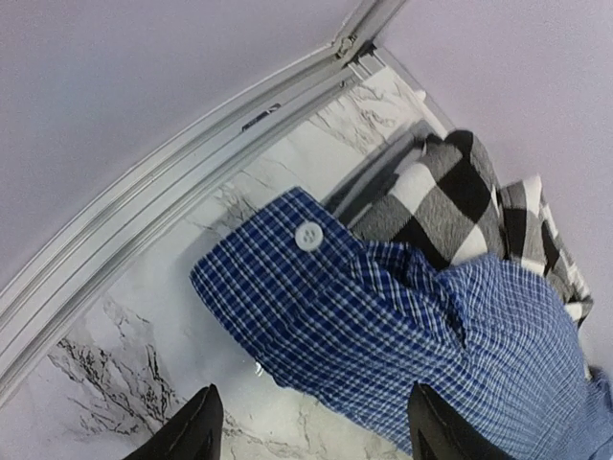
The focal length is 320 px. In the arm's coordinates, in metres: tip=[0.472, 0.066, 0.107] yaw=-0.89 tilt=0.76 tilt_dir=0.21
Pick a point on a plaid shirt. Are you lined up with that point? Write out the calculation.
Plaid shirt: pixel (351, 320)
Going straight down, the gripper lands at: (276, 378)
Error right in the picture ≈ 0.024 m
Error up in the picture ≈ 0.027 m
Picture right, in the arm's axes = (cos(yaw), sin(yaw)) = (cos(-0.89), sin(-0.89)) = (0.629, -0.777)
Picture up, in the arm's axes = (-sin(yaw), cos(yaw)) = (0.777, 0.629)
Move = error right × picture right + error up × picture up = 0.024 × (0.629, -0.777) + 0.027 × (0.777, 0.629) = (0.036, -0.002) m
New position = tip + move = (0.472, 0.066) + (0.036, -0.002) = (0.508, 0.064) m
Length of the move = √(0.036² + (-0.002)²) = 0.036 m
Lined up (within 0.02 m)? 0.036 ≥ 0.02, so no
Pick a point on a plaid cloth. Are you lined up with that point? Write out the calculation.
Plaid cloth: pixel (447, 206)
Going straight down, the gripper lands at: (276, 378)
Error right in the picture ≈ 0.110 m
Error up in the picture ≈ 0.091 m
Picture right, in the arm's axes = (cos(yaw), sin(yaw)) = (cos(-0.89), sin(-0.89)) = (0.629, -0.777)
Picture up, in the arm's axes = (-sin(yaw), cos(yaw)) = (0.777, 0.629)
Move = error right × picture right + error up × picture up = 0.110 × (0.629, -0.777) + 0.091 × (0.777, 0.629) = (0.140, -0.028) m
New position = tip + move = (0.472, 0.066) + (0.140, -0.028) = (0.612, 0.038) m
Length of the move = √(0.140² + (-0.028)²) = 0.143 m
Lined up (within 0.02 m)? 0.143 ≥ 0.02, so no
